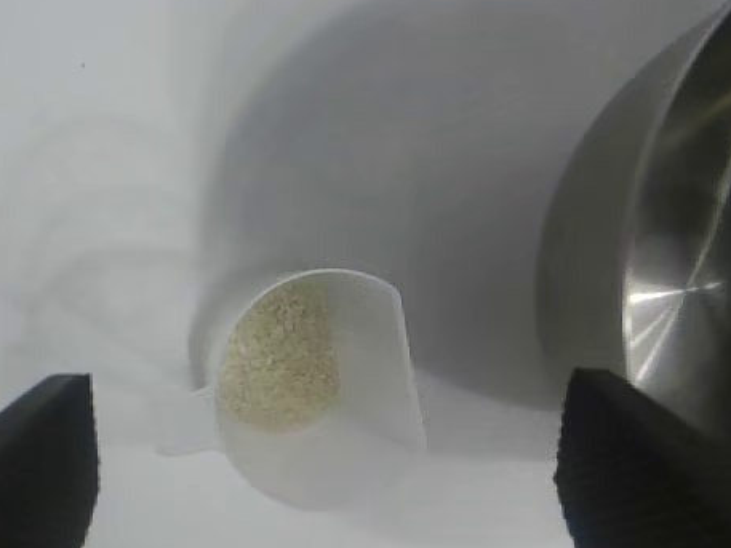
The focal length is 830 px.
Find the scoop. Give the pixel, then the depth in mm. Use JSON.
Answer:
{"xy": [344, 419], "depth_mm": 329}

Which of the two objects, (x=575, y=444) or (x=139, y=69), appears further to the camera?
(x=139, y=69)

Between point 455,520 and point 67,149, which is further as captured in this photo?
point 455,520

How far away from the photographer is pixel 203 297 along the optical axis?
1.037 ft

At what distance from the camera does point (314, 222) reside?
0.329 m

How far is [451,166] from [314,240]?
0.220 feet

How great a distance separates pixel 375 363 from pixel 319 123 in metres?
0.097

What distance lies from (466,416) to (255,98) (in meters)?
0.160

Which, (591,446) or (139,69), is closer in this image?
(591,446)

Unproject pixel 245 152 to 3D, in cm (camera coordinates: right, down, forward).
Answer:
(-4.6, -4.7, 31.8)

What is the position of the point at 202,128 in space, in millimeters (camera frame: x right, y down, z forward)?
(-62, -55, 311)

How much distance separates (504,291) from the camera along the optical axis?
0.359 m

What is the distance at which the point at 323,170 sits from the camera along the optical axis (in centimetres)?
32.9

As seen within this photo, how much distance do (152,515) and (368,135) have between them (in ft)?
0.555

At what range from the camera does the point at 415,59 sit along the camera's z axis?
1.110ft

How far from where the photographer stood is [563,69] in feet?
1.179

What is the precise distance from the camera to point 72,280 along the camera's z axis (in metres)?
0.300

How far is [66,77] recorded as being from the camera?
0.294m
